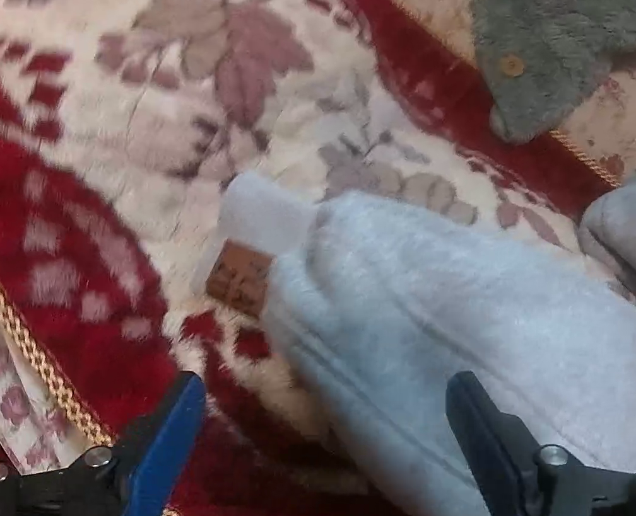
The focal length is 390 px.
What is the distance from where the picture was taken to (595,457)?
125 millimetres

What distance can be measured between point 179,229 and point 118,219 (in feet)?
0.133

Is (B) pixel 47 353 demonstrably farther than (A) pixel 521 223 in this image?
No

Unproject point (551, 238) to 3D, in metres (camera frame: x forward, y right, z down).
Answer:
(0.293, 0.202, -0.019)

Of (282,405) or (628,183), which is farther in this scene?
(628,183)

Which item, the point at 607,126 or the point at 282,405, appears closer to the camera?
the point at 282,405

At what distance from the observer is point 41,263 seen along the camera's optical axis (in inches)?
6.73

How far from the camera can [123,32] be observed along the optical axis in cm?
22.1

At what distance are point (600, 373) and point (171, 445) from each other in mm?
191

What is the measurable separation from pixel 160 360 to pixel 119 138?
0.437ft

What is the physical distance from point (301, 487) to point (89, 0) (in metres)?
0.379

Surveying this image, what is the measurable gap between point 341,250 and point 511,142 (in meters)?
0.327

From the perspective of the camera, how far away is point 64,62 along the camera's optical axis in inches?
7.50

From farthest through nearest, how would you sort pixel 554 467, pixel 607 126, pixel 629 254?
pixel 607 126 → pixel 629 254 → pixel 554 467

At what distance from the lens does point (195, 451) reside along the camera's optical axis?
150 millimetres

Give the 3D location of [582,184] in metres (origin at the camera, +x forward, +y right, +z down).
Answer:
(0.365, 0.302, -0.087)

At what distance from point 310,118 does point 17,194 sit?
9.11 inches

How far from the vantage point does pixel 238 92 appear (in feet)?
0.857

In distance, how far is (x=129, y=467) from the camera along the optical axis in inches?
2.62

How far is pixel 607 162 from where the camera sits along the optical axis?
1.154ft

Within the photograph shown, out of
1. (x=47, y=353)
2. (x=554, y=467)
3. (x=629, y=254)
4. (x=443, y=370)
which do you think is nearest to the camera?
(x=554, y=467)

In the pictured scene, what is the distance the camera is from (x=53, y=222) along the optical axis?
0.178 m

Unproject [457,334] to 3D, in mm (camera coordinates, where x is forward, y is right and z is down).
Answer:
(146, 56, 31)
